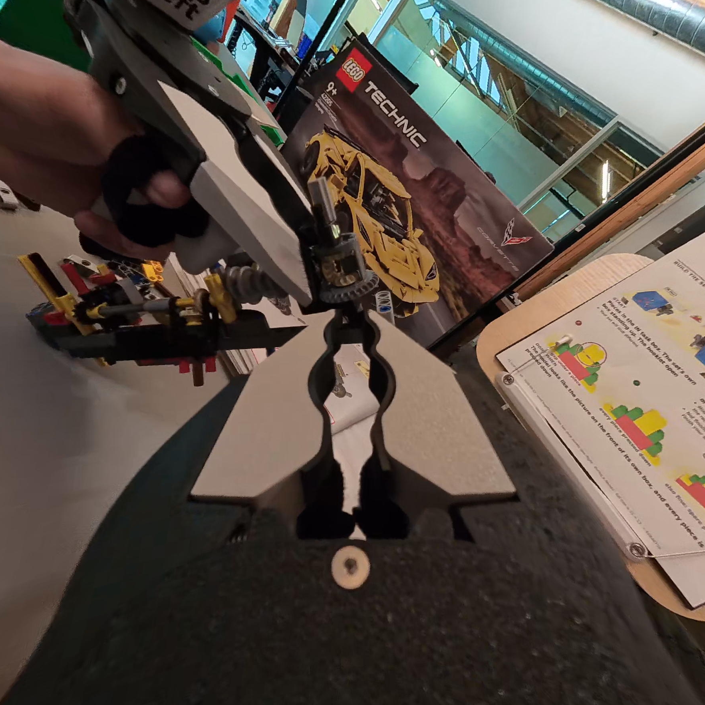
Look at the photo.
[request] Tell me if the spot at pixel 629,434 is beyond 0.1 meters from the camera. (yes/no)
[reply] yes
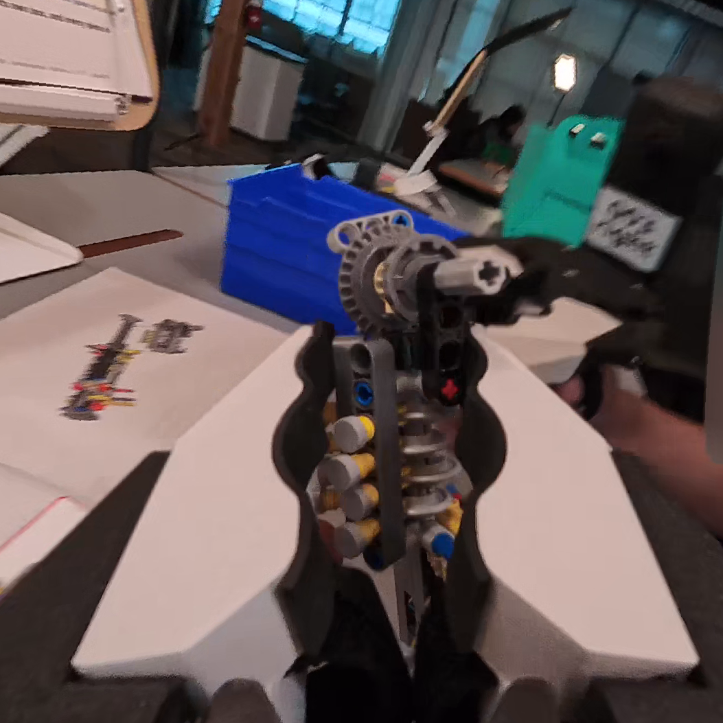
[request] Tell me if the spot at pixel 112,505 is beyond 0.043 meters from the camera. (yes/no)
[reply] yes
